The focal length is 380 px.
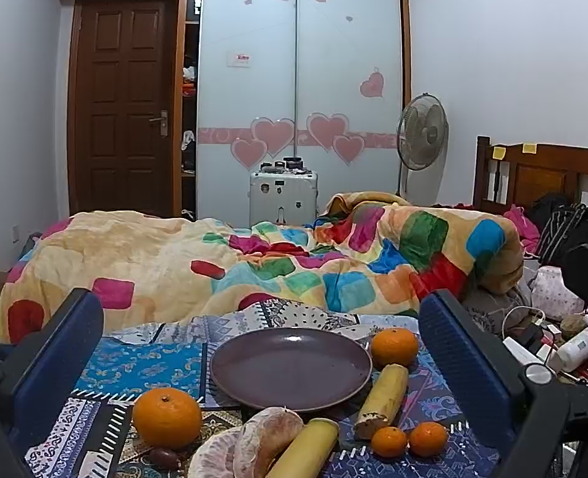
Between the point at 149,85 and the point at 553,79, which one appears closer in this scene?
the point at 553,79

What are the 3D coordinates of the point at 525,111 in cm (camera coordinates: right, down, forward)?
(108.2, -53.7, 144.4)

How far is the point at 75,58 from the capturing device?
229.5 centimetres

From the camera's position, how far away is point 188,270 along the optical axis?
81.7 centimetres

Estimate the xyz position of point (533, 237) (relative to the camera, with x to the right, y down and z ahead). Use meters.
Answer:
(0.917, 0.027, 1.245)

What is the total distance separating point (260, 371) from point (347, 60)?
2252 millimetres

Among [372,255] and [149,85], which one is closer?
[372,255]

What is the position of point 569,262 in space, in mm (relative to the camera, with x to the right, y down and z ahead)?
(109, 14, 121)

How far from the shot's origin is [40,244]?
804mm

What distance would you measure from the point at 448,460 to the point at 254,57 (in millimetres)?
2283

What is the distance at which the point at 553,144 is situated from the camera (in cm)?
131.1

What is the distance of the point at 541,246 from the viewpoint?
1.14 m

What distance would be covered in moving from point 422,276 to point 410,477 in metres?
0.65

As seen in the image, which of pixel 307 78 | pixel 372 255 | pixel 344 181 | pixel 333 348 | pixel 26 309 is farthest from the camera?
pixel 344 181

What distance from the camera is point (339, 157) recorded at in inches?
94.19

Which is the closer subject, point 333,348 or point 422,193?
point 333,348

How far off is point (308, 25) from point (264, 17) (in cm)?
29.0

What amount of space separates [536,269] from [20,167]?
2.65 metres

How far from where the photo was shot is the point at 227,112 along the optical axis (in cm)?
218.0

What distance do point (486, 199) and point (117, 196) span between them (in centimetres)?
248.6

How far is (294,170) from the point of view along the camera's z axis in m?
2.09

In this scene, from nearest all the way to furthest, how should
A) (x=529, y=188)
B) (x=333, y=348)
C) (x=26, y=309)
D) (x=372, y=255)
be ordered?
(x=333, y=348)
(x=26, y=309)
(x=372, y=255)
(x=529, y=188)

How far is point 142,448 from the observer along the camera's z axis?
1.009 feet
